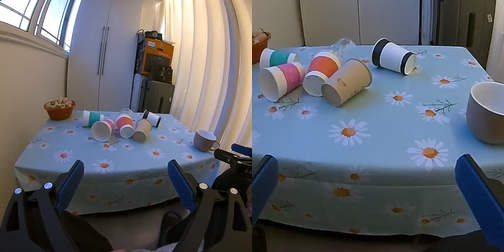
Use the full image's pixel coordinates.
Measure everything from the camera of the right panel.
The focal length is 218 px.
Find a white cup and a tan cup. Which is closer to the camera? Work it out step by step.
White cup: pixel (394, 56), depth ~ 49.2 cm
Tan cup: pixel (346, 83), depth ~ 39.3 cm
Depths: 39.3 < 49.2
Closer: tan cup
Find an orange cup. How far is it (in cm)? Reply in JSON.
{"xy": [321, 73], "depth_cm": 42.3}
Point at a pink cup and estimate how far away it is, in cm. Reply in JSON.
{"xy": [280, 81], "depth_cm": 41.0}
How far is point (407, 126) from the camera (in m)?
0.352
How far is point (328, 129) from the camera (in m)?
0.355
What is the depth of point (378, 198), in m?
0.314
